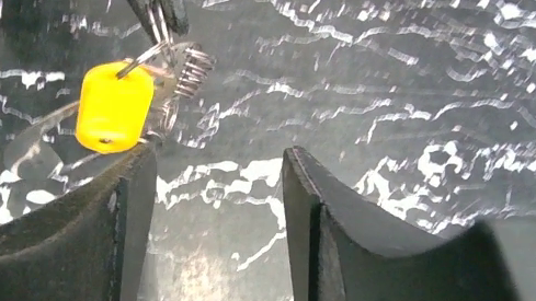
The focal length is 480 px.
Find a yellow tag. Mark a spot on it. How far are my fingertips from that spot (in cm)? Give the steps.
Where the fingertips would meet: pixel (216, 155), depth ~ 14.9 cm
Yellow tag: pixel (116, 99), depth ~ 14.9 cm
Ahead = object depth - fingertip depth = 14.9 - 14.9 = 0.0 cm
Right of the fingertips ~ -3.1 cm
Down from the fingertips ~ -1.8 cm
Total distance = sqrt(ahead**2 + right**2 + down**2) = sqrt(0.0**2 + (-3.1)**2 + (-1.8)**2) = 3.6 cm
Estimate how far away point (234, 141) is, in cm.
33.6
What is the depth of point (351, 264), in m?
0.066
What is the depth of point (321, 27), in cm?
39.2
